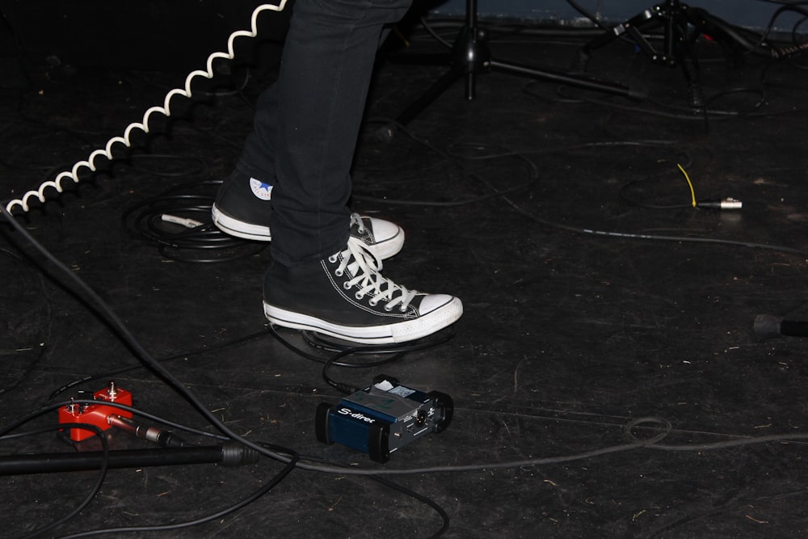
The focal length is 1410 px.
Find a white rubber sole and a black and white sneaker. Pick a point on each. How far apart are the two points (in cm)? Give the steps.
White rubber sole: at (372, 331), depth ≈ 193.1 cm
Black and white sneaker: at (354, 300), depth ≈ 193.7 cm
Gap across the image ≈ 4.9 cm
Depth gap = 193.7 - 193.1 = 0.6 cm
Total distance = sqrt(gap across the image^2 + depth gap^2) = sqrt(4.9^2 + 0.6^2) = 4.9 cm
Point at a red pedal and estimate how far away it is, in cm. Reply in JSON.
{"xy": [95, 411], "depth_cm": 173.1}
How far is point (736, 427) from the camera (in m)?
1.75
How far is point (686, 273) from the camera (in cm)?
212.4
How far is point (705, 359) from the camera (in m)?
1.90
